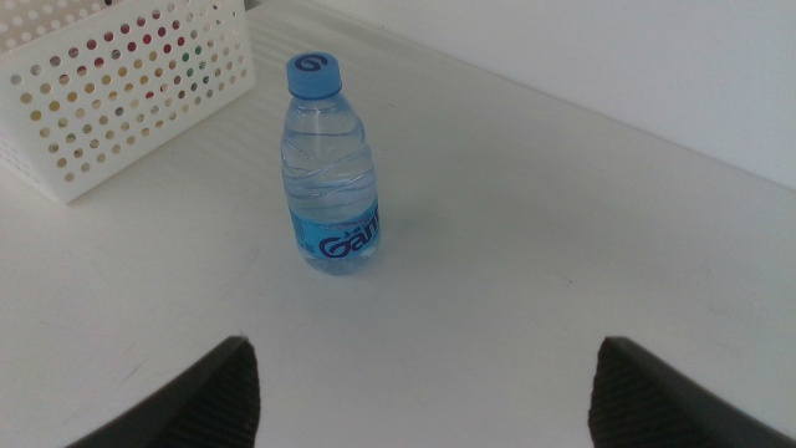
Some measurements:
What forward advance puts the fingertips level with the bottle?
That'd be 24.5 cm.

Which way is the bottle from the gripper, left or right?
I'm going with left.

